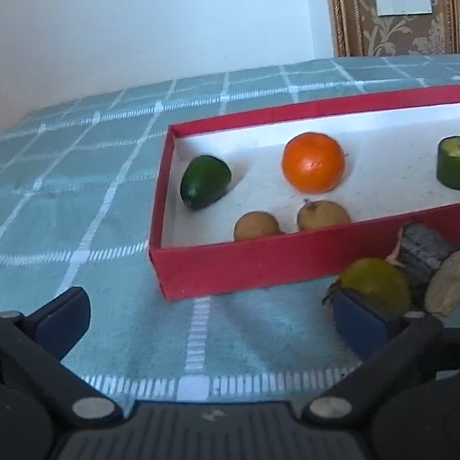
- With the camera turning rightward, would whatever is at the centre of the current view leave the shot later or earlier than the teal checked cloth located at x=34, y=219?
- later
- Does the left side of the frame lie nearer to the teal checked cloth located at x=34, y=219 than the right side does?
- yes
